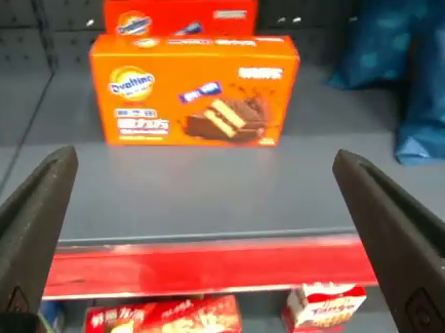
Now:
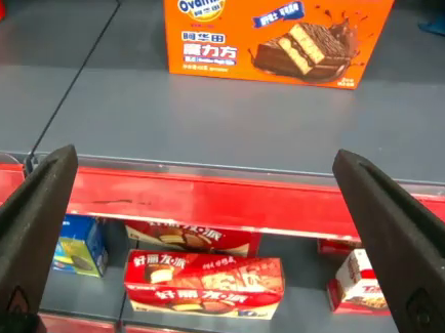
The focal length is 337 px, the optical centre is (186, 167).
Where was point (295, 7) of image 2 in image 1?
[214, 86]
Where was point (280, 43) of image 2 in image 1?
[205, 114]
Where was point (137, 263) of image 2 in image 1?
[96, 322]
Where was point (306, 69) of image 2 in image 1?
[231, 133]
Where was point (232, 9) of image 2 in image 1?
[159, 89]
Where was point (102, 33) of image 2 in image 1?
[38, 106]
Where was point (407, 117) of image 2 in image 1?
[319, 168]
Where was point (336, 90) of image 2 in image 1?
[259, 148]
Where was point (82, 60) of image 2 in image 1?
[20, 138]
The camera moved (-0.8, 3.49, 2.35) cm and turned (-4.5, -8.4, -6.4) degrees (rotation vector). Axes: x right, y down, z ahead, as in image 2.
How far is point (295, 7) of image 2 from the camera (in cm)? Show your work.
Same point in image 1: (214, 86)
Lens distortion: small
With the camera's turn undone = (214, 86) rotated by (4.5, 8.4, 6.4) degrees = (277, 62)
Shift in y = 62 − 7 = 55 px
Pixels from centre = 62 − 167 = -105 px
Depth = (focal length × move down − pixels from centre × move ahead) / shift = (337 × 3.49 − (-105) × 2.35) / 55 = (1176.13 − (-246.75)) / 55 = 1422.88 / 55 = 25.9 cm
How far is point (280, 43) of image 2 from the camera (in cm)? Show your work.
Same point in image 1: (205, 114)
Lens distortion: small
With the camera's turn undone = (205, 114) rotated by (4.5, 8.4, 6.4) degrees = (264, 90)
Shift in y = 90 − 43 = 47 px
Pixels from centre = 90 − 167 = -77 px
Depth = (focal length × move down − pixels from centre × move ahead) / shift = (337 × 3.49 − (-77) × 2.35) / 47 = (1176.13 − (-180.95)) / 47 = 1357.08 / 47 = 28.9 cm
